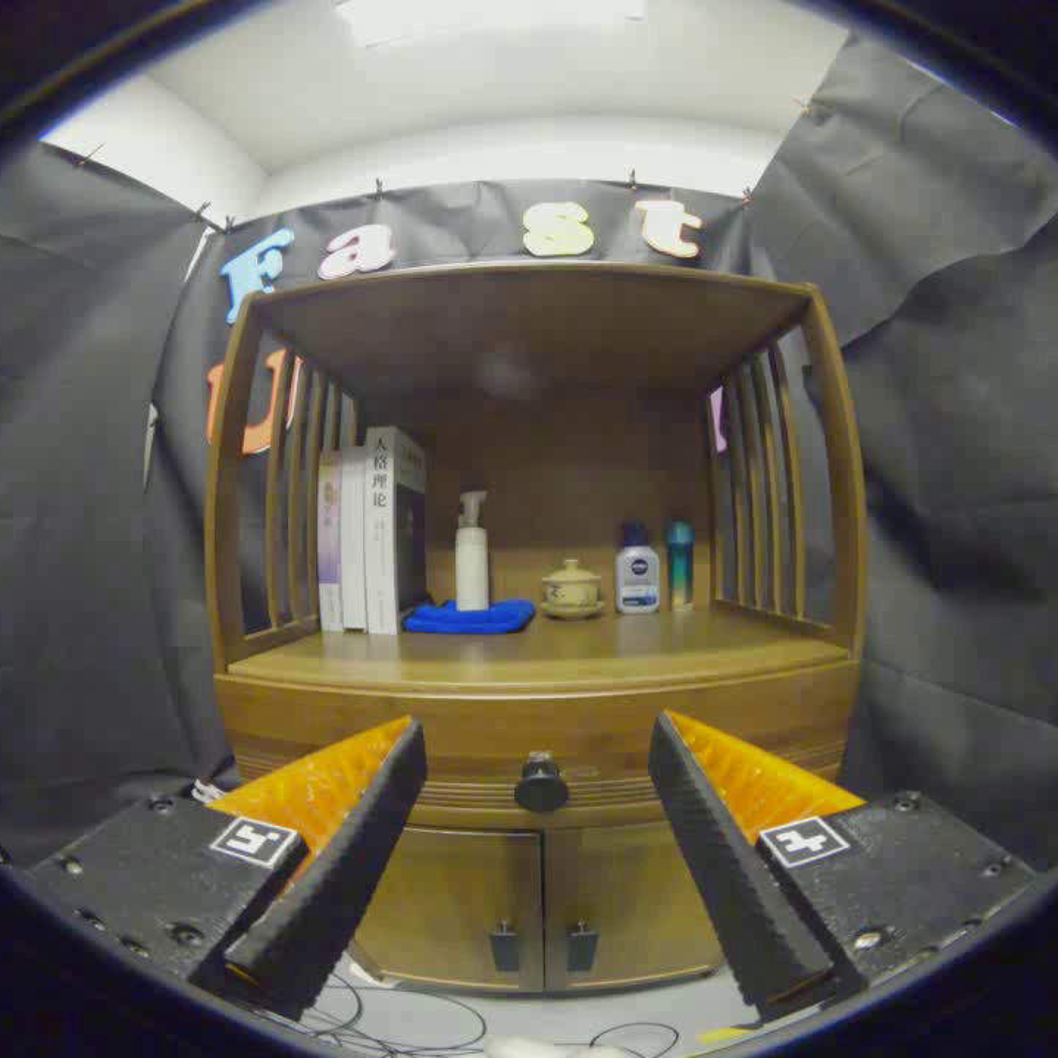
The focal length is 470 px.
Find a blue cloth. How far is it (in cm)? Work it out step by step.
Position in the image: (435, 619)
Opposite edges: (407, 617), (531, 617)
Size in the image = 531 − 407 = 124 px
Real size ≈ 14.3 cm
Distance = focal length × real size ÷ size in the image = 470 × 14.3 ÷ 124 = 54.2 cm
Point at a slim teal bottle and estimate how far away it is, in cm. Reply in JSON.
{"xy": [678, 526], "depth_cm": 65.6}
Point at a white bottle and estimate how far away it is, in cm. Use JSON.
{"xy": [468, 545], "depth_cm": 62.5}
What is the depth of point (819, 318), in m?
0.334
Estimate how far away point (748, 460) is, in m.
0.532
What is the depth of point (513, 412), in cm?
69.3
